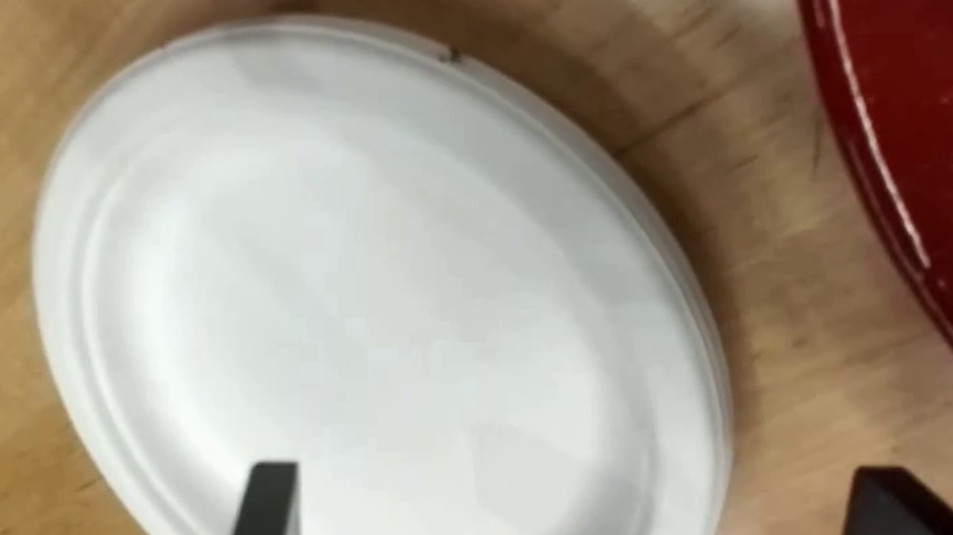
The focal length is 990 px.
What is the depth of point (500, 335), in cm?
18.8
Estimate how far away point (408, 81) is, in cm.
15.8
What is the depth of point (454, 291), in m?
0.187
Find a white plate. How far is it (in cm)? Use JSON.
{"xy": [368, 291], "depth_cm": 19.7}
